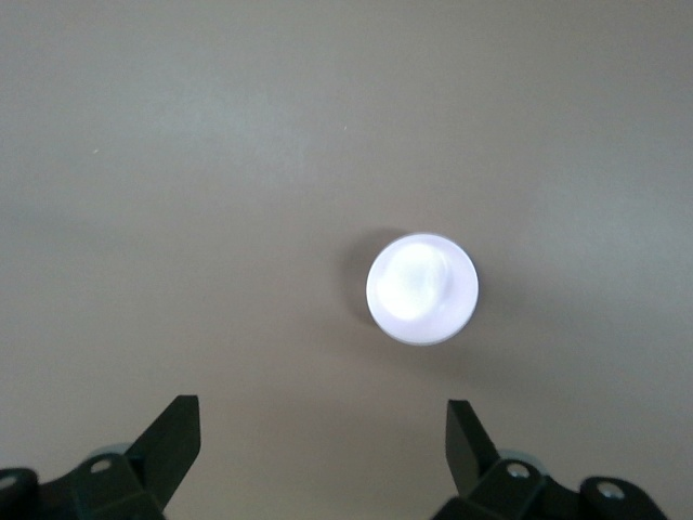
[request] Would the tool's pointing direction hit within 1.5 inches of the white bowl located at 422,286?
[reply] No
[request] Would a 7 inches advance of the TCP along its approach vector fall short of the white bowl located at 422,286?
[reply] Yes
